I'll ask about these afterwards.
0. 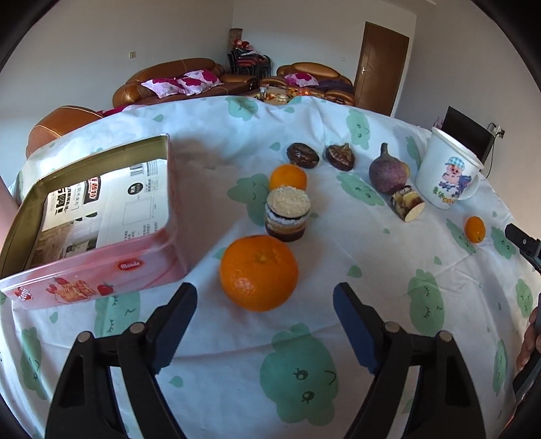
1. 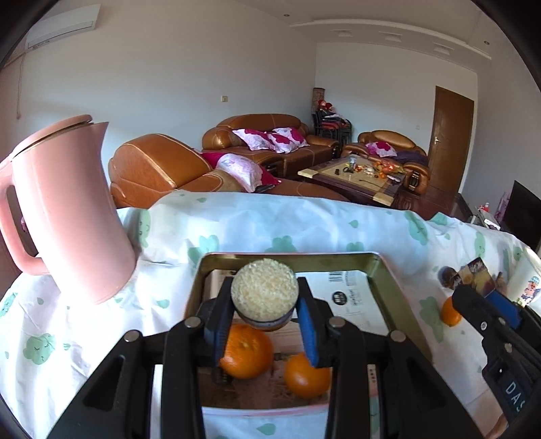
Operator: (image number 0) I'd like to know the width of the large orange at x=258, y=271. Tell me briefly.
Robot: In reality, the large orange at x=258, y=271 is 0.045 meters wide.
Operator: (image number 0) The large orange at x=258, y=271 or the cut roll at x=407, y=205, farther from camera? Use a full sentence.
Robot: Of the large orange at x=258, y=271 and the cut roll at x=407, y=205, the one sitting further away is the cut roll.
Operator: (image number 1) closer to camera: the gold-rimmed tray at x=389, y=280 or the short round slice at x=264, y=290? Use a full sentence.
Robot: Between the gold-rimmed tray at x=389, y=280 and the short round slice at x=264, y=290, the one that comes first in depth is the short round slice.
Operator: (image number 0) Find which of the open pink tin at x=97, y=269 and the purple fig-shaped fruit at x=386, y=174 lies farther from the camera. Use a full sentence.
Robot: Out of the open pink tin at x=97, y=269 and the purple fig-shaped fruit at x=386, y=174, the one further from the camera is the purple fig-shaped fruit.
